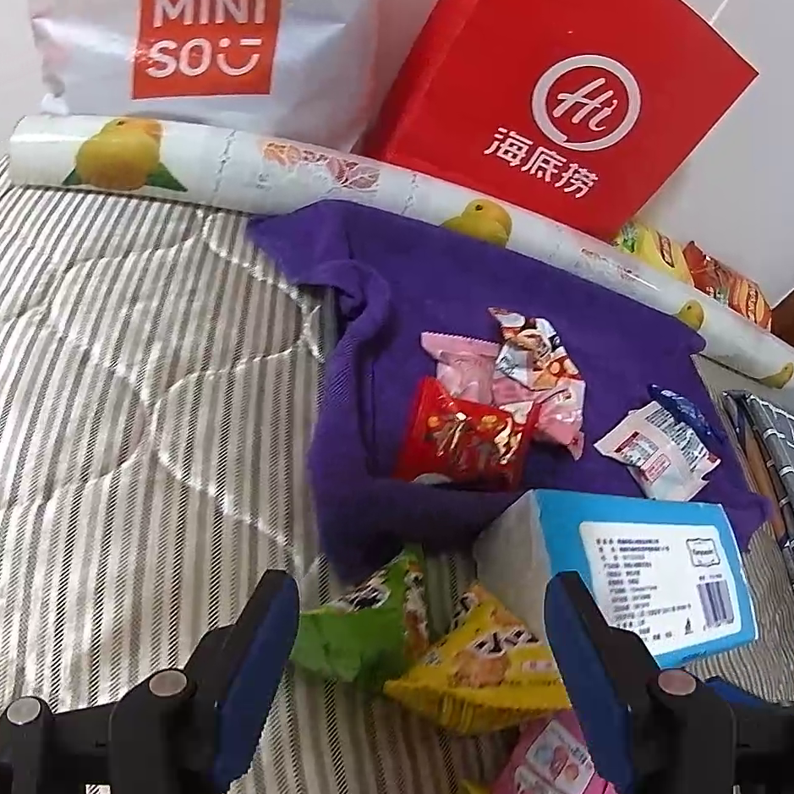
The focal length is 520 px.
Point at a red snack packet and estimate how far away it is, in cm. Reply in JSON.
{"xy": [456, 439], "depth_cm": 24.3}
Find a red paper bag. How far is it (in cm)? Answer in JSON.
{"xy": [559, 80], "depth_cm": 28.9}
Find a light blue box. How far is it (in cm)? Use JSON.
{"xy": [663, 572], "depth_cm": 22.2}
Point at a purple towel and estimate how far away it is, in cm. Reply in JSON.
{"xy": [446, 271], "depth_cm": 34.5}
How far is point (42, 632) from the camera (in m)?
0.149
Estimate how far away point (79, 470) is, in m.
0.187
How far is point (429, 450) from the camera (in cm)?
24.4
